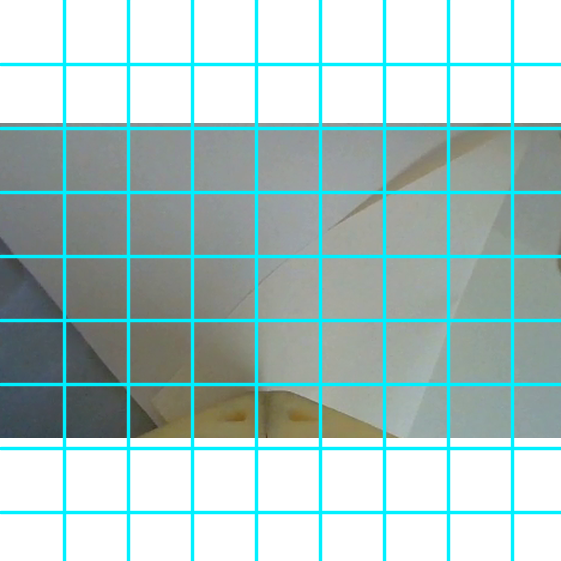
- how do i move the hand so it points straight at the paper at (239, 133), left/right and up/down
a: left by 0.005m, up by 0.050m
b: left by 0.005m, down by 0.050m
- a
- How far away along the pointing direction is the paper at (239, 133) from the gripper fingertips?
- 0.008m
